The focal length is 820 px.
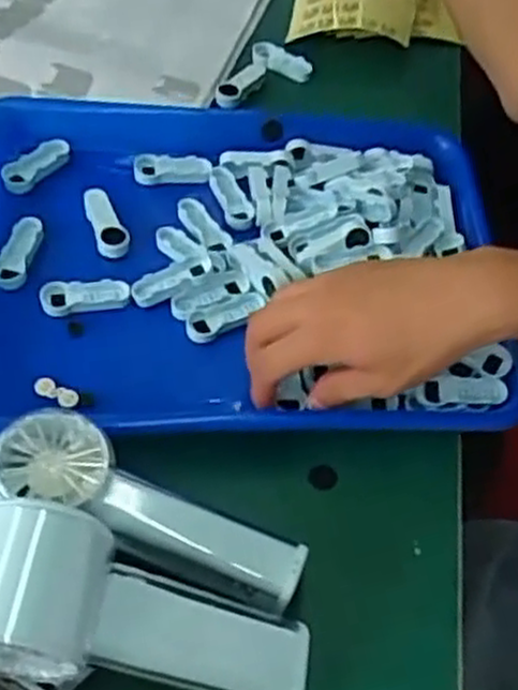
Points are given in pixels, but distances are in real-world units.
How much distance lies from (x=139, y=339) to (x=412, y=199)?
21.2 cm

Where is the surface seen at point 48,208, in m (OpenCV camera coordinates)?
(-0.134, -0.087, 0.537)

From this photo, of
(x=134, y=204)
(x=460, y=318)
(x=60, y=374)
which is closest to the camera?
(x=460, y=318)

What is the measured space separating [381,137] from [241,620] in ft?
1.184

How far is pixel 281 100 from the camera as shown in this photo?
65.6 centimetres

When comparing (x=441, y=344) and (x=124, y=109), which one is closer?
(x=441, y=344)

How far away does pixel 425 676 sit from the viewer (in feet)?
1.284

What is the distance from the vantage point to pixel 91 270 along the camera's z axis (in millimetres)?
503

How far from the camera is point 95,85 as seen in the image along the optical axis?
61.5 centimetres

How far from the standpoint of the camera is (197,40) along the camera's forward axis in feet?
2.298

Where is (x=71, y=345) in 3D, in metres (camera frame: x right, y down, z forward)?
(-0.108, 0.001, 0.478)

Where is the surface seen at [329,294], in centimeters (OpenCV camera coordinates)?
(3.6, -2.6, 42.6)

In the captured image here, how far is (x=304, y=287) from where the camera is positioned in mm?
439

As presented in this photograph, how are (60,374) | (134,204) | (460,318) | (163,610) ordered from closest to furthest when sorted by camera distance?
(163,610) → (460,318) → (60,374) → (134,204)

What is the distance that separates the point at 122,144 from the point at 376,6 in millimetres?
266

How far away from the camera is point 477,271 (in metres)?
0.404

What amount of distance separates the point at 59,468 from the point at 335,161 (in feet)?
0.995

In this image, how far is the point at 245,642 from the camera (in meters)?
0.358

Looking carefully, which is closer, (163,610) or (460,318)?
(163,610)

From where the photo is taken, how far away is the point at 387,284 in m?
0.417

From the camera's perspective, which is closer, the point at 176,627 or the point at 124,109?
the point at 176,627

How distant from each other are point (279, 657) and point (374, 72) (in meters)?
0.487

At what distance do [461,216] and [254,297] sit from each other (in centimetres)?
15.4
